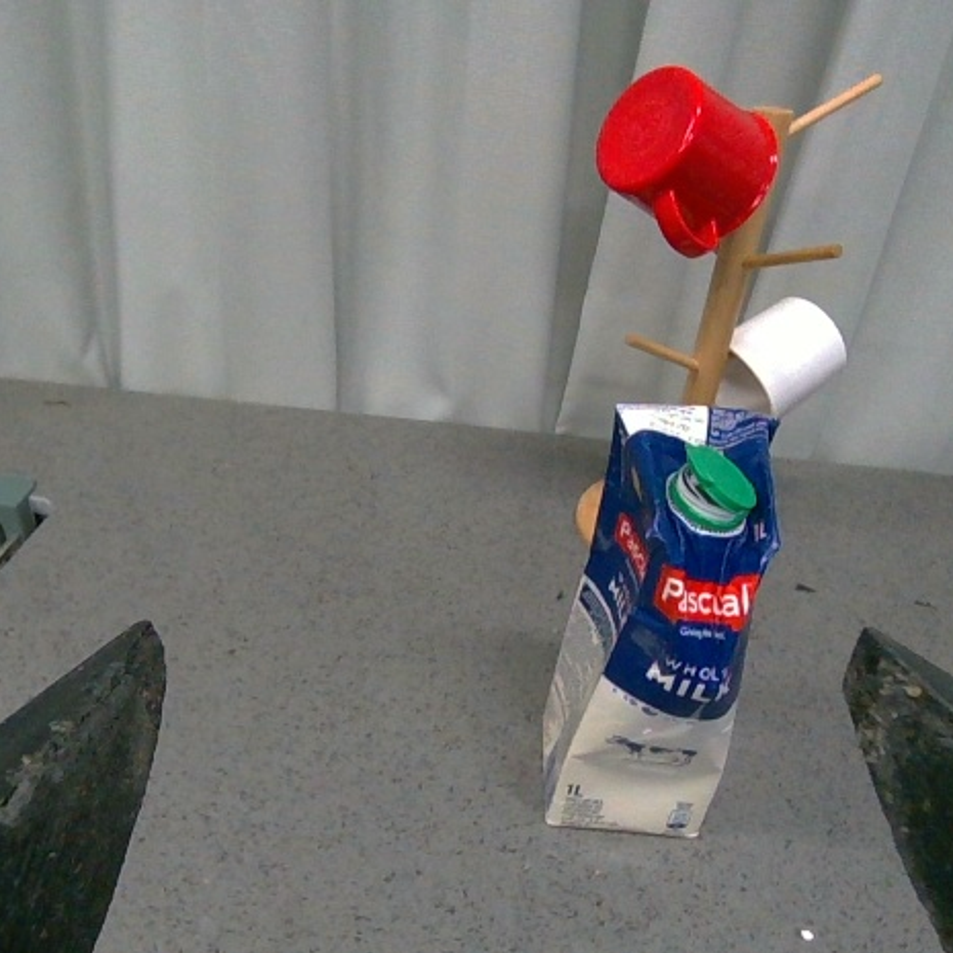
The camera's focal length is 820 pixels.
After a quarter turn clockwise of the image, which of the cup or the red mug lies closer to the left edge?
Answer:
the cup
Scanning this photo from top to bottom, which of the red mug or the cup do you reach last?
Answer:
the cup
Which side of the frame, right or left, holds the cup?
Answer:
right
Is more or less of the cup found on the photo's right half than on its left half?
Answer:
more
